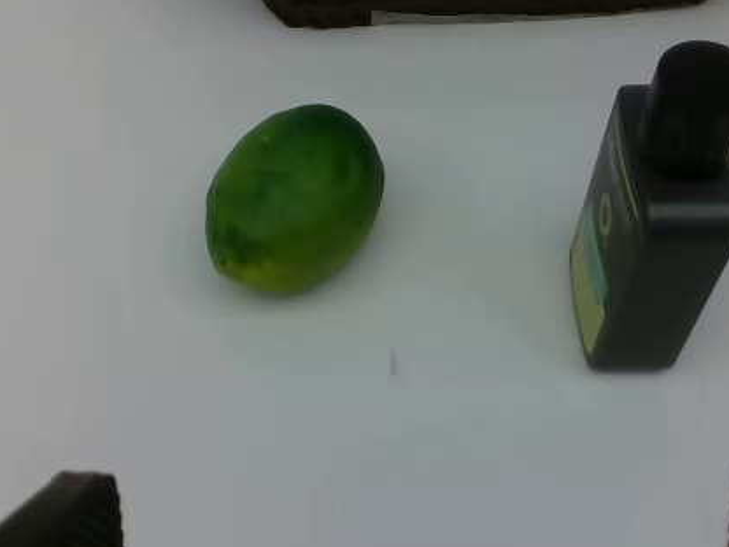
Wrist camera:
The green fruit measures 0.063 m across.
By my estimate, the green fruit is 0.392 m from the camera.
